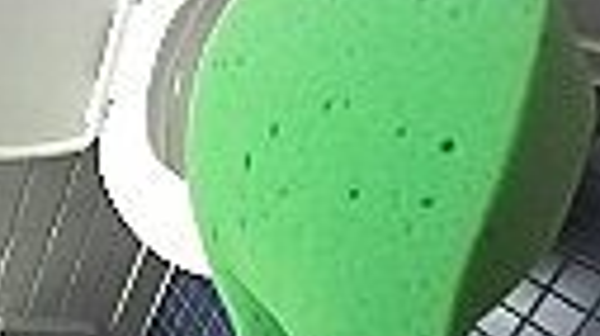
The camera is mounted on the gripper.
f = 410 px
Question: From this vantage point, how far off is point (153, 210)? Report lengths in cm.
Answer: The depth is 43.5 centimetres.

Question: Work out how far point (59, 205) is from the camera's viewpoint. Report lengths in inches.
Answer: The camera is 34.0 inches from point (59, 205).

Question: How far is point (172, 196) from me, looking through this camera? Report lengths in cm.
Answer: Maybe 42.8 centimetres.

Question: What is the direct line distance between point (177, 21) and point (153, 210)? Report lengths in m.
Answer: About 0.229 metres apart.

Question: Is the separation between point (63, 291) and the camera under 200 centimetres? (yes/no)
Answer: Yes

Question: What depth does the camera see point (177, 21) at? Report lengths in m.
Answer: Estimated at 0.492 metres.

